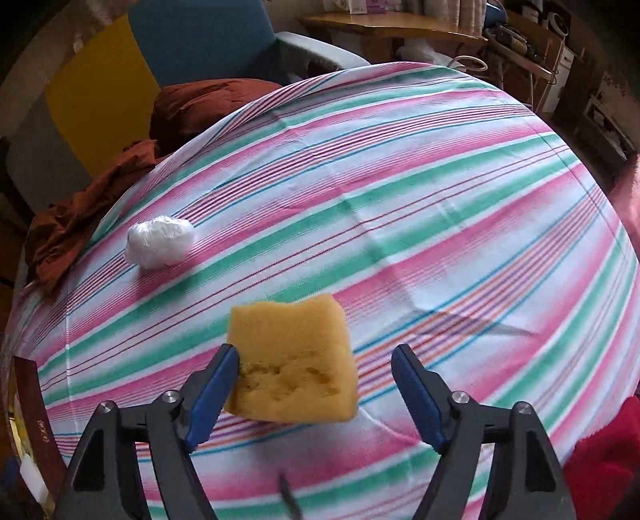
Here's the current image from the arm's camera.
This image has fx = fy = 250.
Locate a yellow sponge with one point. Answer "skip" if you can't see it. column 292, row 360
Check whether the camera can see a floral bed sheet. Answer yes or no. no
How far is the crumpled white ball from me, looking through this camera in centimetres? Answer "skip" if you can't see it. 15.6 cm
